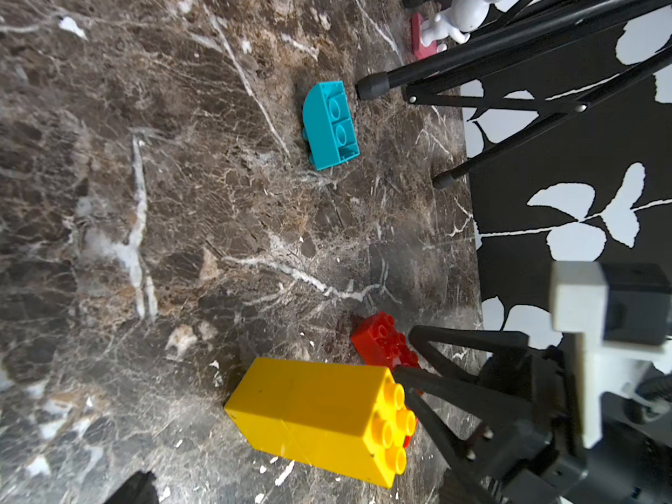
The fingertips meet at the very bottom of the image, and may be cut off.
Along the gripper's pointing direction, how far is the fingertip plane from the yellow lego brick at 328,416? 43 mm
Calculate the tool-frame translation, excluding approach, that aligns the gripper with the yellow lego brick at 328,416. Right 14 mm / down 22 mm
